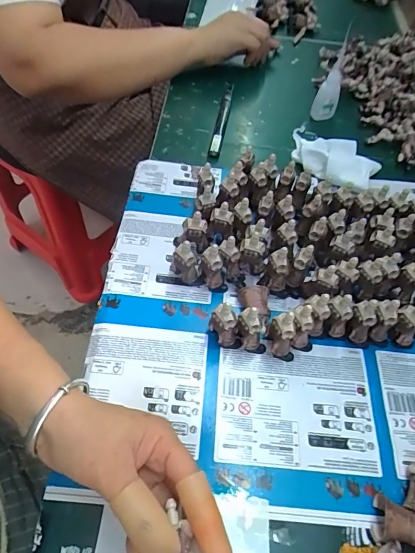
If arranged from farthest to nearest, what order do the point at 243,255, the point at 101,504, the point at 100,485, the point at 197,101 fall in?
the point at 197,101 > the point at 243,255 > the point at 101,504 > the point at 100,485

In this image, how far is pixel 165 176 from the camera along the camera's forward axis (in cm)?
47.6

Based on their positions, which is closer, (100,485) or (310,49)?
(100,485)

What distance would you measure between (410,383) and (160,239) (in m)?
0.28

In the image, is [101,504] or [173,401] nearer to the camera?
[101,504]

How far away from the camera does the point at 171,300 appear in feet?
1.25

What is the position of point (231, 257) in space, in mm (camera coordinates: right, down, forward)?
(23, -18, 365)

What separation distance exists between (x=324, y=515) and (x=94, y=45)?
0.61 m

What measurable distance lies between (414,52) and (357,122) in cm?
13.4

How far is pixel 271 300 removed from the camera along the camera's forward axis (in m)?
0.39

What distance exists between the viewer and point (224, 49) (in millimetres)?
584

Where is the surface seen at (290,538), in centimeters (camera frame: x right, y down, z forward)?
(6.0, 19.1, 28.1)

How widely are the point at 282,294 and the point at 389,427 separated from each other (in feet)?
0.49

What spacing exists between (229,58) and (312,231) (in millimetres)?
371

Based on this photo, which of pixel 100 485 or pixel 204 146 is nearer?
pixel 100 485

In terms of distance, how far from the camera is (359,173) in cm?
47.3

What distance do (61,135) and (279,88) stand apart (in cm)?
40.5

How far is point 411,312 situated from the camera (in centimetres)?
33.6

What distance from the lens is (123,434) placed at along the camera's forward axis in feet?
0.82

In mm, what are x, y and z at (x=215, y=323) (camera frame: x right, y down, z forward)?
(7, 41, 335)

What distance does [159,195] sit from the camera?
17.98 inches

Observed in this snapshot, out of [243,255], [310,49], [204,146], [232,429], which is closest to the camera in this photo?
[232,429]

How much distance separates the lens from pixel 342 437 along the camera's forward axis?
320mm
